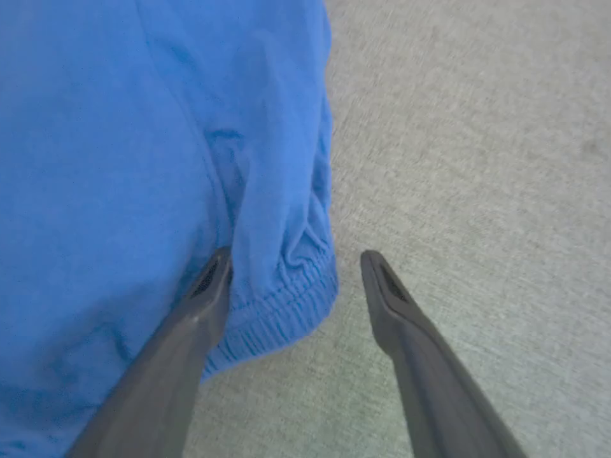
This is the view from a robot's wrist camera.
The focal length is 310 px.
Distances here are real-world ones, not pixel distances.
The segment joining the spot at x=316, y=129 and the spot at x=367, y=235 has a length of 0.044 m.
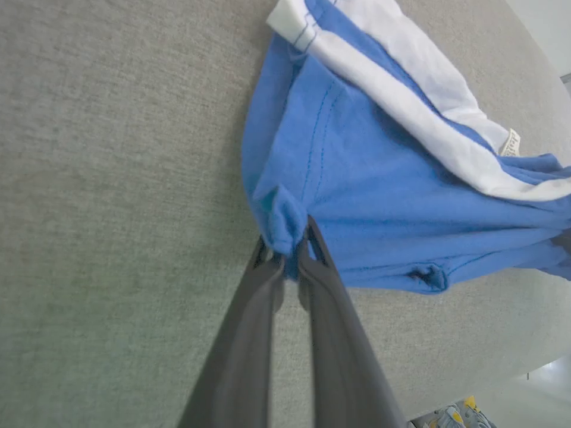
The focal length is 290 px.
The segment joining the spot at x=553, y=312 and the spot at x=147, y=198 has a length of 0.469 m.
